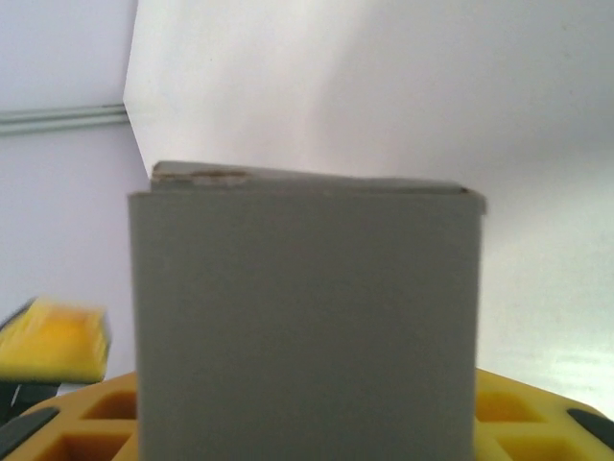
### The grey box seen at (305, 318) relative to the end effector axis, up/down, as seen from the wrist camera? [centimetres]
Up: 4 cm.

